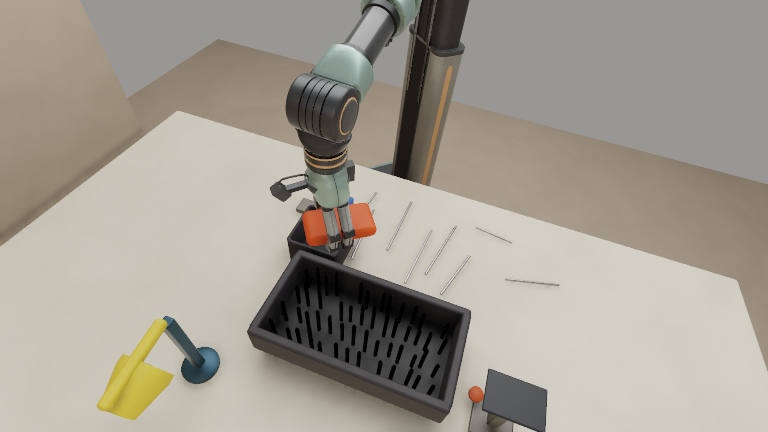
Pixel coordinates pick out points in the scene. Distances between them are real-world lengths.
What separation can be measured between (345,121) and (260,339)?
0.431 meters

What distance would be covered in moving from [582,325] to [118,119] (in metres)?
2.412

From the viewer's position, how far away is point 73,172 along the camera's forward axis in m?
1.934

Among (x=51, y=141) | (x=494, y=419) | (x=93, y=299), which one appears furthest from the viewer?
(x=51, y=141)

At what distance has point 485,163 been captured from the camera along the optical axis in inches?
92.21

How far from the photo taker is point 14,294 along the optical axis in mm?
782

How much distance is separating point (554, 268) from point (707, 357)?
354mm

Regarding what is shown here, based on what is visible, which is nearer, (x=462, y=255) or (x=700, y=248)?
(x=462, y=255)

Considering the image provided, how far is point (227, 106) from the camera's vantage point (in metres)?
2.493

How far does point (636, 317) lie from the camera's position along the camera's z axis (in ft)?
2.870

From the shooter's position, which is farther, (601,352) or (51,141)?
(51,141)

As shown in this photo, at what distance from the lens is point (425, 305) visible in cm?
74.7

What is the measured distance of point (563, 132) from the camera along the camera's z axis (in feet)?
8.646

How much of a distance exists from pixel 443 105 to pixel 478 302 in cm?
74.7

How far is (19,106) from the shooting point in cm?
161.9

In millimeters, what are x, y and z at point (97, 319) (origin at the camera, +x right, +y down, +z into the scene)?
(-581, 210, 763)

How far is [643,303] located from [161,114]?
8.690ft

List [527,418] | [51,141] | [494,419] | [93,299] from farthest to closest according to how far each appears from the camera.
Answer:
1. [51,141]
2. [93,299]
3. [494,419]
4. [527,418]

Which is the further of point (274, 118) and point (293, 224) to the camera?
point (274, 118)

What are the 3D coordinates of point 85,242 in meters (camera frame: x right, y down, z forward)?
(-0.695, 0.062, 0.877)

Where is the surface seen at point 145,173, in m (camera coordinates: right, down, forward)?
(-0.656, -0.117, 1.035)

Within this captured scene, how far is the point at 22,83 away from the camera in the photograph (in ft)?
5.260

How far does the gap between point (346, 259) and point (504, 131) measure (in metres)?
2.026
